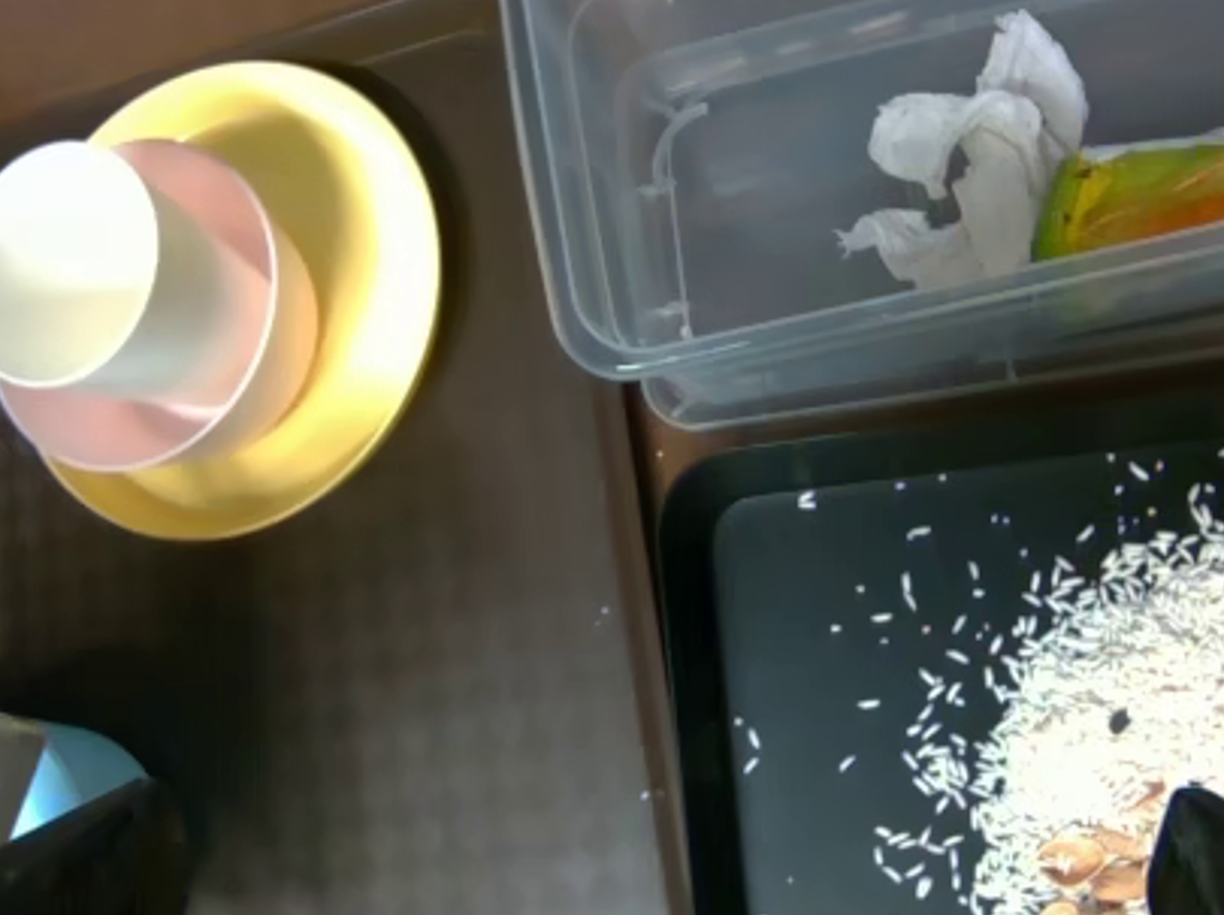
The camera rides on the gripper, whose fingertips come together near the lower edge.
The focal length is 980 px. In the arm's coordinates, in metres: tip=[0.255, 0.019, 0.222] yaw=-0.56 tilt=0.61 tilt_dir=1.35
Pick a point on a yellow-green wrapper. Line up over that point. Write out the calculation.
Yellow-green wrapper: pixel (1143, 188)
Spot straight below the gripper: (824, 722)
Offset right in the picture ≈ 0.095 m
Offset up in the picture ≈ 0.152 m
Picture right, in the arm's axes = (cos(yaw), sin(yaw)) = (cos(-0.56), sin(-0.56)) = (0.847, -0.531)
Picture up, in the arm's axes = (-sin(yaw), cos(yaw)) = (0.531, 0.847)
Move = offset right × picture right + offset up × picture up = 0.095 × (0.847, -0.531) + 0.152 × (0.531, 0.847) = (0.161, 0.078) m
New position = tip + move = (0.255, 0.019) + (0.161, 0.078) = (0.416, 0.097) m
Distance to move = √(0.161² + 0.078²) = 0.179 m
Lined up to begin with (within 0.02 m)? 0.179 ≥ 0.02, so no
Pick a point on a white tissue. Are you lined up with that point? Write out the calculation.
White tissue: pixel (1010, 125)
Spot straight below the gripper: (824, 722)
Offset right in the picture ≈ 0.060 m
Offset up in the picture ≈ 0.175 m
Picture right, in the arm's axes = (cos(yaw), sin(yaw)) = (cos(-0.56), sin(-0.56)) = (0.847, -0.531)
Picture up, in the arm's axes = (-sin(yaw), cos(yaw)) = (0.531, 0.847)
Move = offset right × picture right + offset up × picture up = 0.060 × (0.847, -0.531) + 0.175 × (0.531, 0.847) = (0.144, 0.116) m
New position = tip + move = (0.255, 0.019) + (0.144, 0.116) = (0.399, 0.135) m
Distance to move = √(0.144² + 0.116²) = 0.185 m
Lined up (within 0.02 m)? 0.185 ≥ 0.02, so no
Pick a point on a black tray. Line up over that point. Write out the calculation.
Black tray: pixel (735, 536)
Spot straight below the gripper: (824, 722)
Offset right in the picture ≈ -0.028 m
Offset up in the picture ≈ 0.062 m
Picture right, in the arm's axes = (cos(yaw), sin(yaw)) = (cos(-0.56), sin(-0.56)) = (0.847, -0.531)
Picture up, in the arm's axes = (-sin(yaw), cos(yaw)) = (0.531, 0.847)
Move = offset right × picture right + offset up × picture up = -0.028 × (0.847, -0.531) + 0.062 × (0.531, 0.847) = (0.009, 0.067) m
New position = tip + move = (0.255, 0.019) + (0.009, 0.067) = (0.264, 0.086) m
Distance to move = √(0.009² + 0.067²) = 0.068 m
Lined up to begin with (within 0.02 m)? 0.068 ≥ 0.02, so no
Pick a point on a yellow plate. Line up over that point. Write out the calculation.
Yellow plate: pixel (318, 152)
Spot straight below the gripper: (824, 722)
Offset right in the picture ≈ -0.187 m
Offset up in the picture ≈ 0.212 m
Picture right, in the arm's axes = (cos(yaw), sin(yaw)) = (cos(-0.56), sin(-0.56)) = (0.847, -0.531)
Picture up, in the arm's axes = (-sin(yaw), cos(yaw)) = (0.531, 0.847)
Move = offset right × picture right + offset up × picture up = -0.187 × (0.847, -0.531) + 0.212 × (0.531, 0.847) = (-0.046, 0.279) m
New position = tip + move = (0.255, 0.019) + (-0.046, 0.279) = (0.209, 0.298) m
Distance to move = √((-0.046)² + 0.279²) = 0.283 m
Lined up to begin with (within 0.02 m)? 0.283 ≥ 0.02, so no
